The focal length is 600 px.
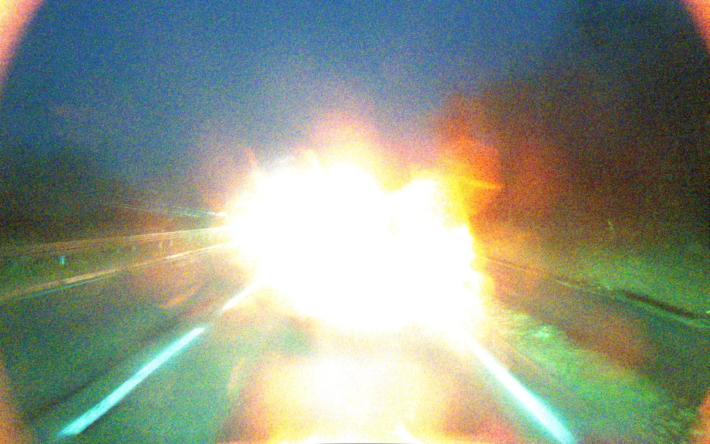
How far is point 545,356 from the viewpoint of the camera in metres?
6.30

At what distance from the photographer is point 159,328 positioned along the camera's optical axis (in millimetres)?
8071

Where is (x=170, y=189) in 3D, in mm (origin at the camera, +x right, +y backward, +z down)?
(-11691, -36620, -1674)

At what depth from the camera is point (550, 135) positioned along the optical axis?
89.1ft

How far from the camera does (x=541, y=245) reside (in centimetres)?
2295

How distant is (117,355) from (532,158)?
1081 inches

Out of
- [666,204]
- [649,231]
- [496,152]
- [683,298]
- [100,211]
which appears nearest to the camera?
[683,298]

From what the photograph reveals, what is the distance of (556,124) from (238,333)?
1923 centimetres

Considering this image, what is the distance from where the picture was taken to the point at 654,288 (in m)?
12.8

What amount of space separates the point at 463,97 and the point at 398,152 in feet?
126

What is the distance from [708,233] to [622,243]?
144 inches

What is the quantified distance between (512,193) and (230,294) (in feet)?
73.5

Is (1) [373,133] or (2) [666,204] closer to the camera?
(1) [373,133]

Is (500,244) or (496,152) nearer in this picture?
(500,244)

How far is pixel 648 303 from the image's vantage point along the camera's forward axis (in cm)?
1116

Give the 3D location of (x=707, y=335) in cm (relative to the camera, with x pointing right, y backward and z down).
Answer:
(480, -827, 154)

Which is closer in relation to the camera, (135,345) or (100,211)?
(135,345)

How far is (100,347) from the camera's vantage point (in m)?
6.87

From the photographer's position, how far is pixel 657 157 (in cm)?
1474

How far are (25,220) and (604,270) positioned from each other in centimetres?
3039

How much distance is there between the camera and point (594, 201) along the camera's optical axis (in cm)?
2093

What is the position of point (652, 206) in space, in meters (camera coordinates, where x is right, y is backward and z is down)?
(7.21, -14.77, -0.28)

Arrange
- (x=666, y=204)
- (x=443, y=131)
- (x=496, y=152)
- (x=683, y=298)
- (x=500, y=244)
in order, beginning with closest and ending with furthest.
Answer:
1. (x=683, y=298)
2. (x=666, y=204)
3. (x=500, y=244)
4. (x=496, y=152)
5. (x=443, y=131)
